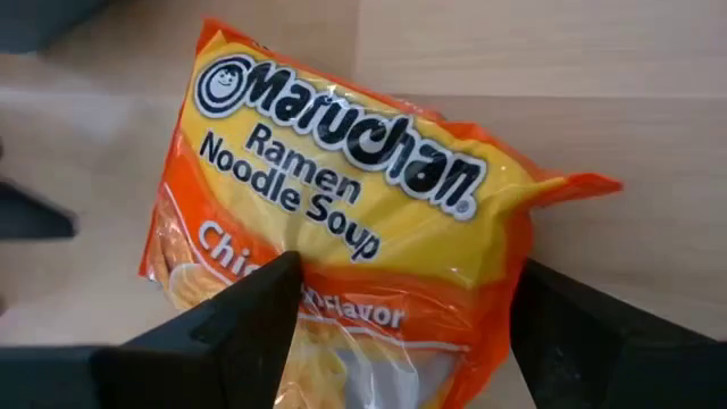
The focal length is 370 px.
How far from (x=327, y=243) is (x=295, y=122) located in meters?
0.04

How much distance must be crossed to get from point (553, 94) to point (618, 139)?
21mm

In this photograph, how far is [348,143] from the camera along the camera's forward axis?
0.10 metres

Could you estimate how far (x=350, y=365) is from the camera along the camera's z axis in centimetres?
9.8

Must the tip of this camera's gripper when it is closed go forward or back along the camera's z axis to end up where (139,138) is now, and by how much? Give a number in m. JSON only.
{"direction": "forward", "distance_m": 0.092}

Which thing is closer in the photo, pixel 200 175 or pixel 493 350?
pixel 493 350

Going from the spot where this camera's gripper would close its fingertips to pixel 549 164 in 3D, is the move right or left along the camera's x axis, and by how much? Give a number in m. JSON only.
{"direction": "right", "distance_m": 0.044}

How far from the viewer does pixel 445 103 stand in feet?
0.40

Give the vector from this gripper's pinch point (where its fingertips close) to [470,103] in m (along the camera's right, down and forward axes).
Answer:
(0.024, -0.050, 0.008)

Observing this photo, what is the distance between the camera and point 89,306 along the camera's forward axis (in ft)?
0.76

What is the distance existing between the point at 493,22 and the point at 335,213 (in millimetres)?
76

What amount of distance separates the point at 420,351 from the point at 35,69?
320 mm

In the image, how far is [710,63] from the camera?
8.9cm

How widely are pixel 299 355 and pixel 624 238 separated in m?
0.10

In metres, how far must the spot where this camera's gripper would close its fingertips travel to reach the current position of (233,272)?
0.05

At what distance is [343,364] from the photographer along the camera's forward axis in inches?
3.89

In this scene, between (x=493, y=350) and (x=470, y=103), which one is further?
(x=470, y=103)

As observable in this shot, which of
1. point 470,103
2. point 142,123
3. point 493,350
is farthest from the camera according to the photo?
point 142,123

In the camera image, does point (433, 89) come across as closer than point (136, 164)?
Yes

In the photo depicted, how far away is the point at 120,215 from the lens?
211mm

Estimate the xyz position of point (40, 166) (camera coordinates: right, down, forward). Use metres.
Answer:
(-0.225, -0.027, 0.257)

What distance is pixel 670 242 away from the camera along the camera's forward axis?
0.308ft

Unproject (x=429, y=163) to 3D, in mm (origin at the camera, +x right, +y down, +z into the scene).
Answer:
(16, -10, 90)

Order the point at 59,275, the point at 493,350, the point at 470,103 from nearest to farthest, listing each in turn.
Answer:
the point at 493,350
the point at 470,103
the point at 59,275

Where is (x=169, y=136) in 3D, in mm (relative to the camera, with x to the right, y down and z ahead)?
(-98, -35, 188)

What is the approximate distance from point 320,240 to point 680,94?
0.324 ft

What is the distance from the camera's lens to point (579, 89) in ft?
0.34
